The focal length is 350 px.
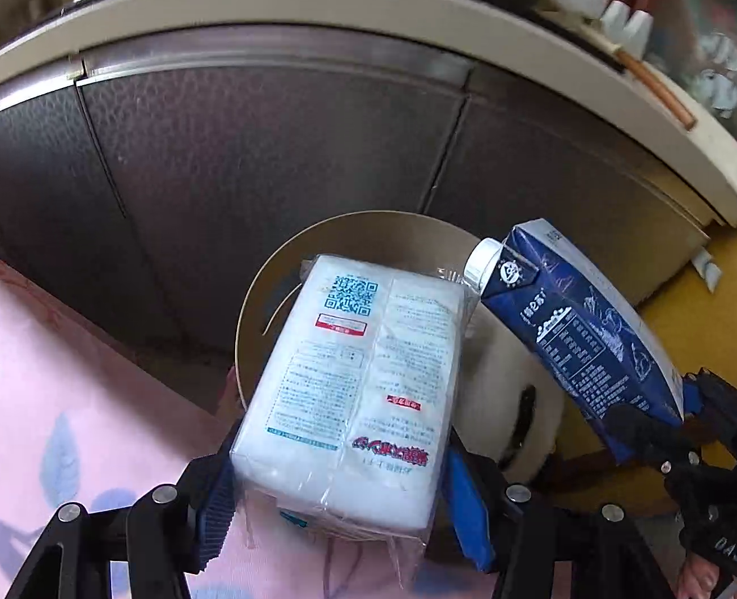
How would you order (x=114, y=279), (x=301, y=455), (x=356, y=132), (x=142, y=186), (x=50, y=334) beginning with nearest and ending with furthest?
(x=301, y=455) → (x=50, y=334) → (x=356, y=132) → (x=142, y=186) → (x=114, y=279)

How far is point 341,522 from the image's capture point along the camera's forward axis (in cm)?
8.0

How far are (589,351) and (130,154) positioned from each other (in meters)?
0.437

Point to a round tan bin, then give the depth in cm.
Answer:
(254, 308), 20.3 cm

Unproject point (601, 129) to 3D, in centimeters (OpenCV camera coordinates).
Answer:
(20.9, -15.6, 23.2)

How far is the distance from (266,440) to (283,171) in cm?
29.6

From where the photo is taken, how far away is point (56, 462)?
0.296ft

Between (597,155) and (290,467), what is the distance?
0.344m

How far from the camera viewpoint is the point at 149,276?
0.492m

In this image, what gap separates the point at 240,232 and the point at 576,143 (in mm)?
379

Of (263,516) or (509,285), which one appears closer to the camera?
(263,516)

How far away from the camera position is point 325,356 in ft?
0.351

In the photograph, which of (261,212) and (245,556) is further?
(261,212)

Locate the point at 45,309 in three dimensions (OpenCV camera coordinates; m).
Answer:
(-0.250, -0.001, 0.183)

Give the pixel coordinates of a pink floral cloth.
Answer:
[5, 399]

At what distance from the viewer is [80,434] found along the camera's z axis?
99 mm

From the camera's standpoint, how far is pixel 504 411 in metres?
0.241

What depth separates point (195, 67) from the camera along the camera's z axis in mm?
225

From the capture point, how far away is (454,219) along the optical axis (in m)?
0.355
